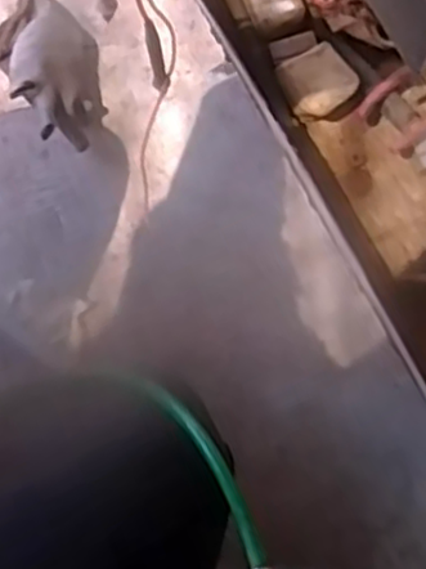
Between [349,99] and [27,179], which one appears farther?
[27,179]

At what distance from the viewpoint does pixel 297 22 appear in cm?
63.0

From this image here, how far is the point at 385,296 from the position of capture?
0.642 meters

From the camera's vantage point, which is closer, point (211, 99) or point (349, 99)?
point (349, 99)

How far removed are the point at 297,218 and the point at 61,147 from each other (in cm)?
23.1

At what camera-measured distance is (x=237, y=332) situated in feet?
2.419

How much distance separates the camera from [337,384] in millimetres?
723

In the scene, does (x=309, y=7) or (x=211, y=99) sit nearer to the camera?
(x=309, y=7)

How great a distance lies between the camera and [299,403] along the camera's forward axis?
2.372 ft

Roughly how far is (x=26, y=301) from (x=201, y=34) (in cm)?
30.1

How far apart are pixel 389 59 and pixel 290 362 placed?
0.893 feet

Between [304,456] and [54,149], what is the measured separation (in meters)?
0.355

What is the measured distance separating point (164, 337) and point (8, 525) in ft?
0.889

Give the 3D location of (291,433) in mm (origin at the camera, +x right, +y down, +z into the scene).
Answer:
(67, 124, 721)

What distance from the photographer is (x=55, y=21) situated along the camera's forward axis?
0.735 metres

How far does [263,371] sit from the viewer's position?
2.392 ft

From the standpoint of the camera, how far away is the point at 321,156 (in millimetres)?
652

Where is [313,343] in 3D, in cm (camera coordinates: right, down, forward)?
(8.8, 5.0, 73.2)

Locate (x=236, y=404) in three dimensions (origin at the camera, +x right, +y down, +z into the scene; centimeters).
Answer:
(2.0, 10.1, 72.3)

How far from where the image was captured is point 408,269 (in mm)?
650

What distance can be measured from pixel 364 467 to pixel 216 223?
24.7 cm
